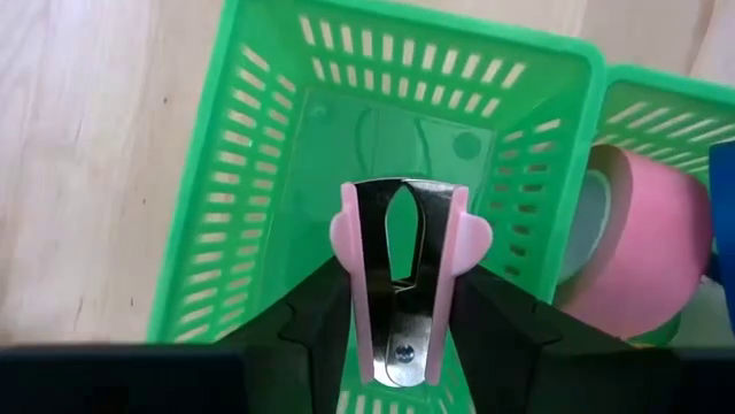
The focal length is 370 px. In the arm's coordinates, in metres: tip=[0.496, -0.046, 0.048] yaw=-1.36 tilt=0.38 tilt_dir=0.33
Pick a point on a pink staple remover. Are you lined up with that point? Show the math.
Pink staple remover: at (402, 306)
Spot straight below the gripper: (402, 271)
Error right in the image ≈ -0.001 m
Error up in the image ≈ -0.006 m
Image right, in the arm's axes = (cos(yaw), sin(yaw)) = (cos(-1.36), sin(-1.36)) = (0.209, -0.978)
Image up, in the arm's axes = (-sin(yaw), cos(yaw)) = (0.978, 0.209)
Move = error right × image right + error up × image up = -0.001 × (0.209, -0.978) + (-0.006) × (0.978, 0.209) = (-0.006, 0.000) m
Target = tip + move = (0.496, -0.046) + (-0.006, 0.000) = (0.490, -0.046) m
Distance to move = √((-0.006)² + 0.000²) = 0.006 m
Lined up (within 0.02 m)? 0.006 < 0.02, so yes
